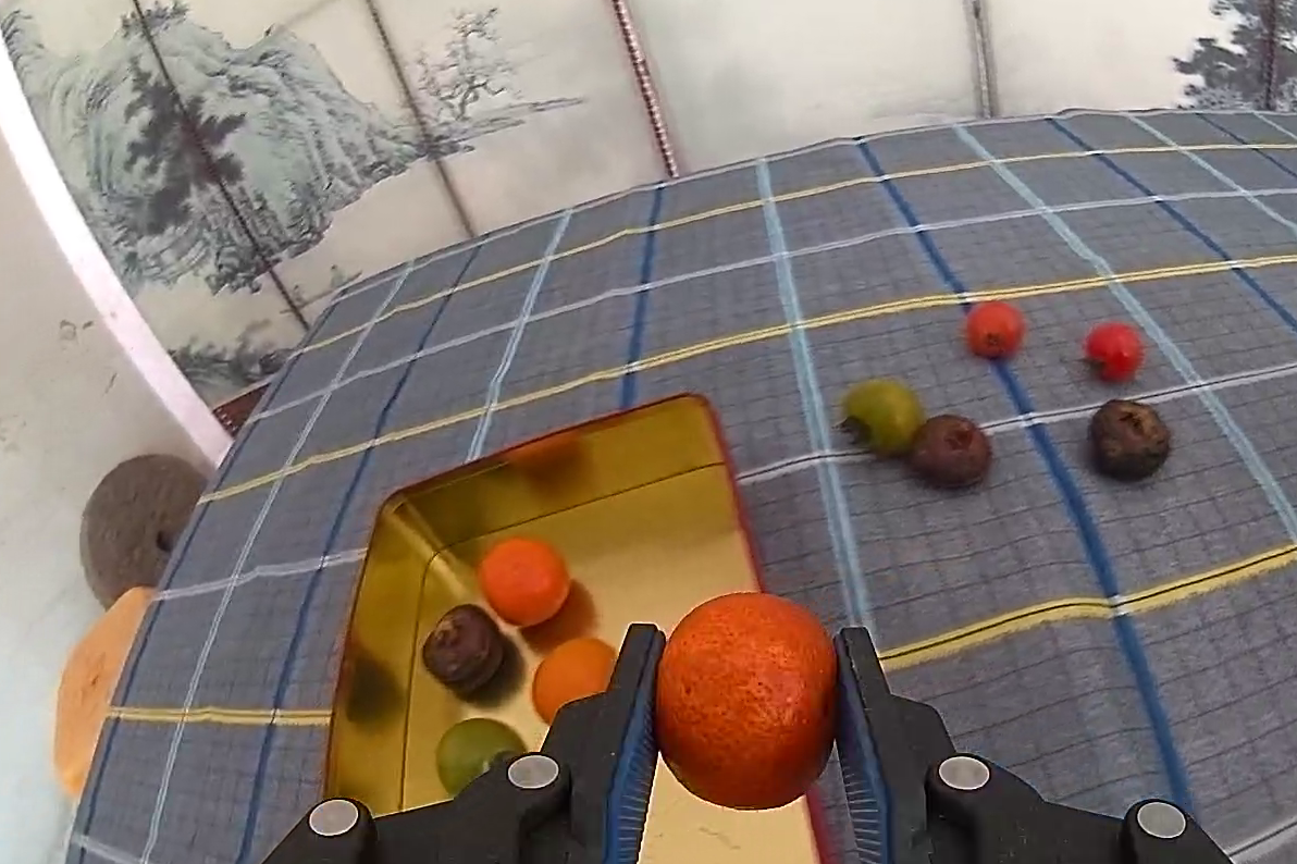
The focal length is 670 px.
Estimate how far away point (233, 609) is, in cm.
34.9
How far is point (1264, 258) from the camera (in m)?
0.355
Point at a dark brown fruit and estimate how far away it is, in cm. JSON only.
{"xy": [1131, 437], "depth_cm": 25.7}
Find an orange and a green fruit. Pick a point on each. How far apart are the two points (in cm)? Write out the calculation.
Orange: at (750, 664), depth: about 10.2 cm
Green fruit: at (882, 414), depth: about 29.5 cm
Offset in the image plane: about 8.3 cm
Depth offset = 29.5 - 10.2 = 19.3 cm
Distance = sqrt(offset in the image plane^2 + depth offset^2) = sqrt(8.3^2 + 19.3^2) = 21.0 cm
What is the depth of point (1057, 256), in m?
0.402
